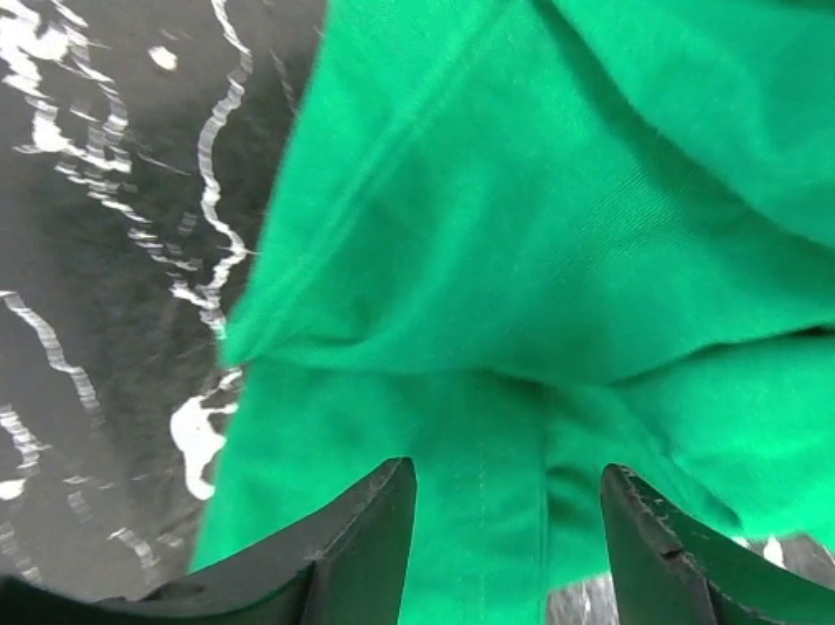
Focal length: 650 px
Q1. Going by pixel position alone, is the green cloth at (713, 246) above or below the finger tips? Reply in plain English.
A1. In the frame, the green cloth at (713, 246) is above the finger tips.

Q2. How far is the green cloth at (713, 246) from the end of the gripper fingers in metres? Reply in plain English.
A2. The fingertips are 0.069 m from the green cloth.

